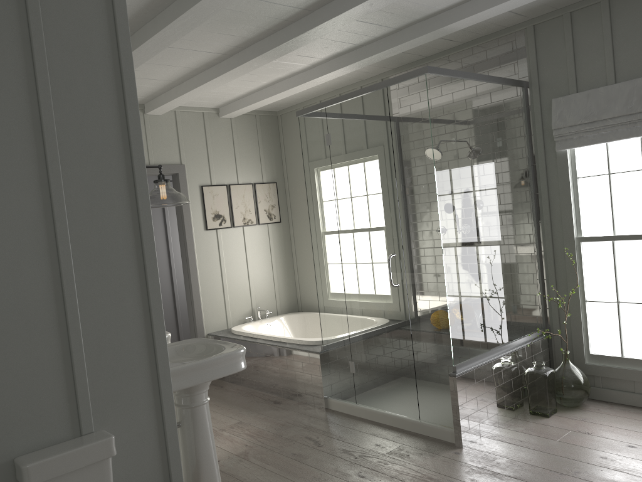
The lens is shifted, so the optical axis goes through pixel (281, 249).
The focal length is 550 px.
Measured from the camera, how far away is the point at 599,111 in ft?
12.2

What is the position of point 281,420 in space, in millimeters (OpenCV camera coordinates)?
(-9, 1311, 4264)

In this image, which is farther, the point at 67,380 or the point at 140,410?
the point at 140,410

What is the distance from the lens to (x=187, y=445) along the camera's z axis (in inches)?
111

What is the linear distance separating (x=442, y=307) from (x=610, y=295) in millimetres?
1325

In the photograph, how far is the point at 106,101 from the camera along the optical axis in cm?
221

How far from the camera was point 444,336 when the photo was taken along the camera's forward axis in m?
3.50

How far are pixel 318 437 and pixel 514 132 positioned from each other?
2597 millimetres

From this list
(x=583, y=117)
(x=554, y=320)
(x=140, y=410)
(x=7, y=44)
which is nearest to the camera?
(x=7, y=44)

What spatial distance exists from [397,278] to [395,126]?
1010 millimetres

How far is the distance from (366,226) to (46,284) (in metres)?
2.39

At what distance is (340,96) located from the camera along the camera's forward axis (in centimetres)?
395

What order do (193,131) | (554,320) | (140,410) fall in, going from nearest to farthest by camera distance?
(140,410) < (554,320) < (193,131)

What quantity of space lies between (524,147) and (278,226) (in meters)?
2.91

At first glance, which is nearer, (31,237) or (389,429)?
(31,237)

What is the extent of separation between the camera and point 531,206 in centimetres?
416

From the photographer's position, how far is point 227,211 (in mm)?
5868

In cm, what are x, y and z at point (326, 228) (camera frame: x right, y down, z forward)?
(34, -16, 422)

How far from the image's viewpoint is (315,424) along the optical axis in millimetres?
4095

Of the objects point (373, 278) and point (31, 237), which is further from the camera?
point (373, 278)

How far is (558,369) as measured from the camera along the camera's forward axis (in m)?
3.92

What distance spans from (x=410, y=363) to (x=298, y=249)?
2.81m

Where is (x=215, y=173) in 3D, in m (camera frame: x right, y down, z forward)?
(-0.69, -0.80, 5.81)
